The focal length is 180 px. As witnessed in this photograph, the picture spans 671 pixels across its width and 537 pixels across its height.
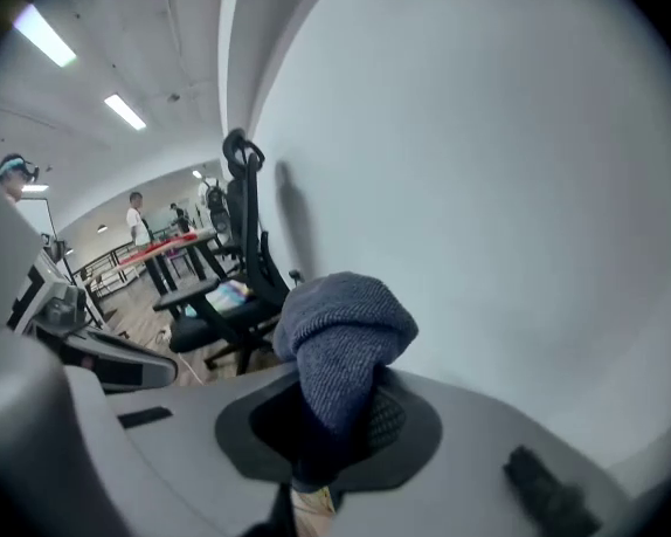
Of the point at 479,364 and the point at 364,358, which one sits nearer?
the point at 364,358

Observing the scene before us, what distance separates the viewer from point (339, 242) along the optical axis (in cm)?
51.3

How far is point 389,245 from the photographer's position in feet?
1.125

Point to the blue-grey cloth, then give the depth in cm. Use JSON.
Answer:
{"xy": [340, 336], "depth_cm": 7.2}

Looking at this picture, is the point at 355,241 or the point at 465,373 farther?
the point at 355,241

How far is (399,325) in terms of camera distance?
0.251 ft

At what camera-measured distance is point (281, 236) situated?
109.1 cm

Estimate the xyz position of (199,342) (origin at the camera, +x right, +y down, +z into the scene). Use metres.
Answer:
(-0.543, 0.292, 0.567)

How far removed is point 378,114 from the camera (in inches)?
9.51

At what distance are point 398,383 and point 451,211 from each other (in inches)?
9.31

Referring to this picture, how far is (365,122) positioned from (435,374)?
0.532m

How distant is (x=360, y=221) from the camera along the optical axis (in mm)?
399

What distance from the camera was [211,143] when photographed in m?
2.989

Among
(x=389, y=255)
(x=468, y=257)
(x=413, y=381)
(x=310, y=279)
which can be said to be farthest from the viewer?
(x=310, y=279)

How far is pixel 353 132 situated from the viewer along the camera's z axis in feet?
1.007

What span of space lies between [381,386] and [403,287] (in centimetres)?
30.5

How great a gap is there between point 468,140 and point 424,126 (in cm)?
6.6

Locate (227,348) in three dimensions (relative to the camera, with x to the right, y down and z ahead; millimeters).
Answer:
(-646, 473, 899)
